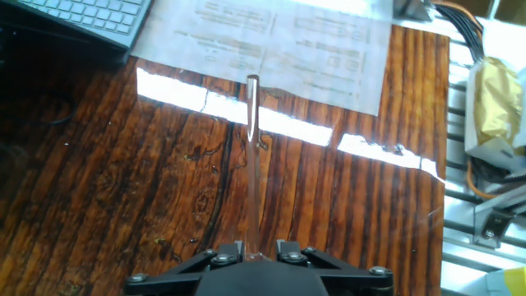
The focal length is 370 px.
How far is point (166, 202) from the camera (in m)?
0.43
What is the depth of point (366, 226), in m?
0.43
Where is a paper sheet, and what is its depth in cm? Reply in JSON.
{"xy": [313, 48], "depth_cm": 52.6}
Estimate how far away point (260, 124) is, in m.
0.48
